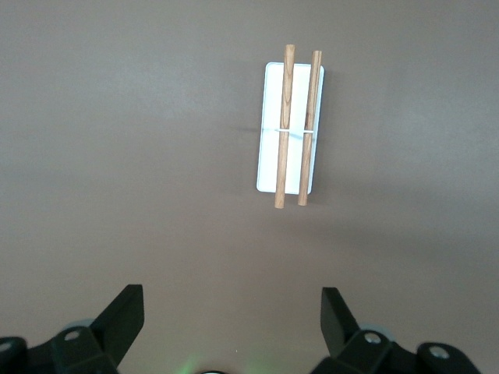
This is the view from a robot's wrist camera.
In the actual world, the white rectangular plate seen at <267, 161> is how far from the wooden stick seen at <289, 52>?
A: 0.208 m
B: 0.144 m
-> A
